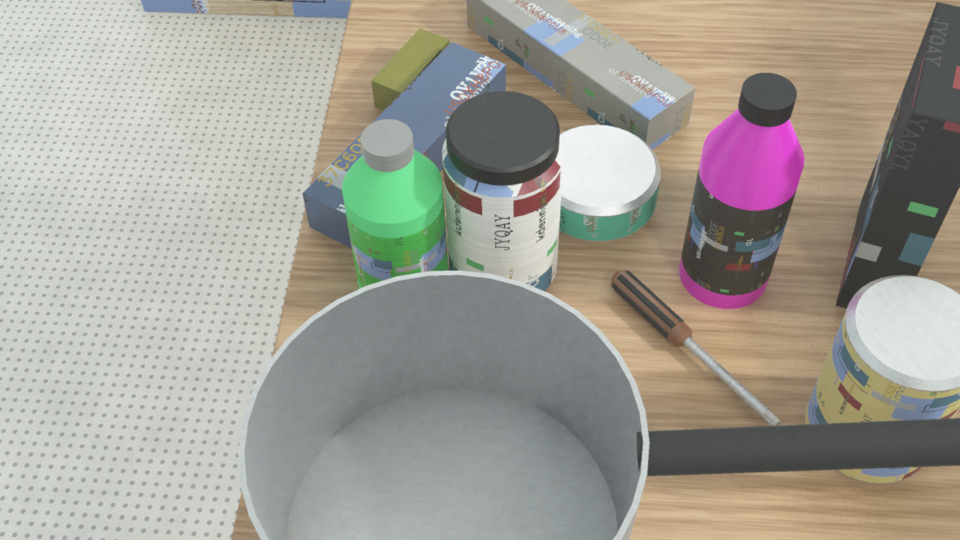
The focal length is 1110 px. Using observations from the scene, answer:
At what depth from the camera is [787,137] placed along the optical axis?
629 mm

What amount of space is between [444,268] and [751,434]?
257 mm

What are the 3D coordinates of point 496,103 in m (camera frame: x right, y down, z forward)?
(0.010, -0.099, 0.661)

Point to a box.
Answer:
(912,166)

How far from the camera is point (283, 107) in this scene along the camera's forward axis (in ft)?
6.147

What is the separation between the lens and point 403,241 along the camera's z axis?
670 millimetres

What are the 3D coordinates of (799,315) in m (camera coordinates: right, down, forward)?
(0.208, 0.029, 0.724)

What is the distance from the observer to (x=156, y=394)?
5.026ft

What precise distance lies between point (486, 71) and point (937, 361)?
388 millimetres

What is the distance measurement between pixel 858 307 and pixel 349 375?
11.18 inches

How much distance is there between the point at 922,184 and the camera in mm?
624

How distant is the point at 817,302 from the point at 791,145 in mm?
140

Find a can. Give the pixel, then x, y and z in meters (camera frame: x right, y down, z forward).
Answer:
[607, 183], at (0.086, -0.058, 0.751)

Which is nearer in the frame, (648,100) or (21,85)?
(648,100)

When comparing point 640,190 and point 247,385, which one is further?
point 247,385

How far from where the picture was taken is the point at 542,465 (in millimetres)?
657

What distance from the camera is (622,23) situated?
904 millimetres

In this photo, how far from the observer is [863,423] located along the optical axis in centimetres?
52.6

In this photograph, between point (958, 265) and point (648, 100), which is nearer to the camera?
point (958, 265)
